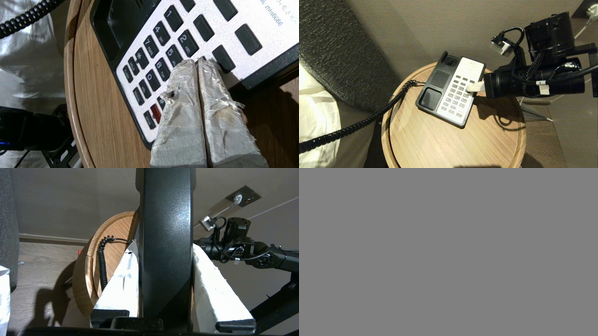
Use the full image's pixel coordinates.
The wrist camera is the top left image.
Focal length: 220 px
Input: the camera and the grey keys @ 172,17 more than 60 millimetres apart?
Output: yes
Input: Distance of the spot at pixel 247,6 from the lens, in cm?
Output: It's 10.4 centimetres away.
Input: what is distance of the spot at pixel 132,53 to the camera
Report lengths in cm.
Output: The camera is 18.7 centimetres from the spot at pixel 132,53.
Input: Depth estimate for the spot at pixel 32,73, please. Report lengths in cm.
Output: That's 55.2 centimetres.
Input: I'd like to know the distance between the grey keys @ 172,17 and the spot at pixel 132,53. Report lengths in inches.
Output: It's about 2.2 inches.
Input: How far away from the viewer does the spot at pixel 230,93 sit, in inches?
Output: Looks like 4.7 inches.
